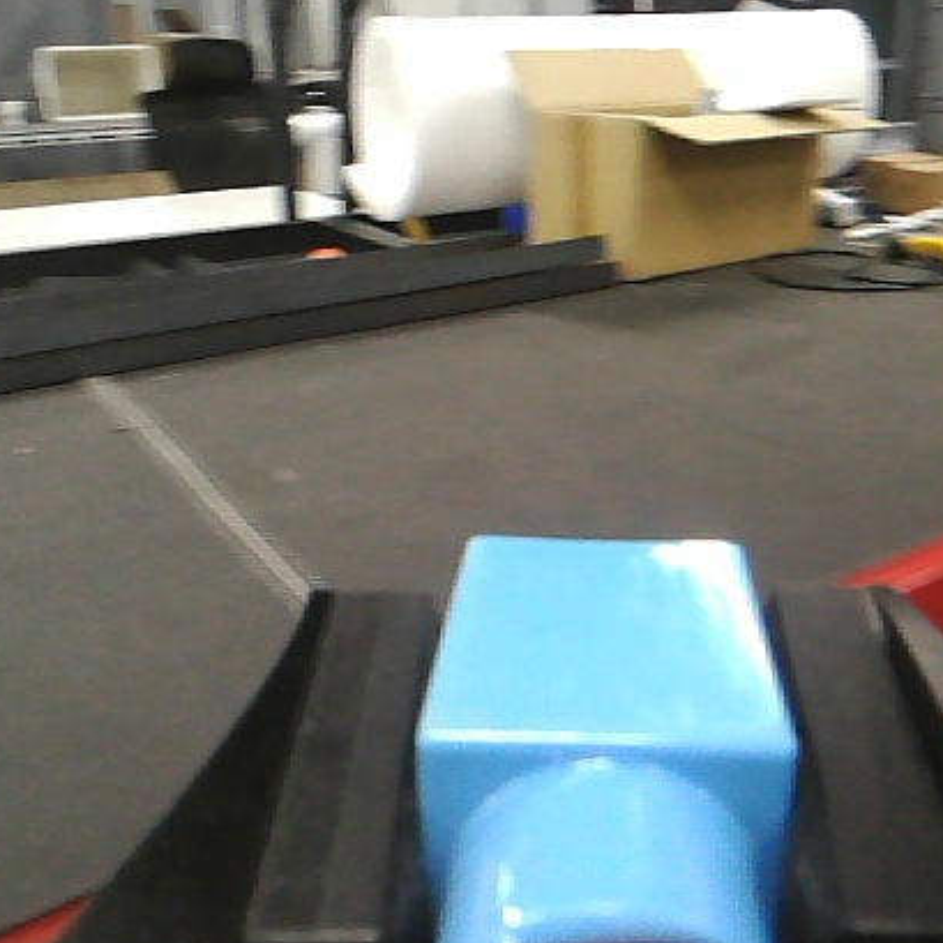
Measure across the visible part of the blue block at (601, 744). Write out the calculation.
Real size ≈ 3.3 cm
Endpoints: (416, 744), (798, 744)
Size in the image = 798 − 416 = 382 px
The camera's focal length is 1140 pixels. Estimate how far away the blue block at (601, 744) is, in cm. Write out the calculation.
Distance from the camera = focal length × real size / size in the image = 1140 × 3.3 / 382 = 9.8 cm
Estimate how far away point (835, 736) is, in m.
0.10
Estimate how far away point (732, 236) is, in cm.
224.7
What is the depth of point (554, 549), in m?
0.12
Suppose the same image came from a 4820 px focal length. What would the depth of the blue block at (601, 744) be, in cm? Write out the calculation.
Distance from the camera = focal length × real size / size in the image = 4820 × 3.3 / 382 = 41.6 cm
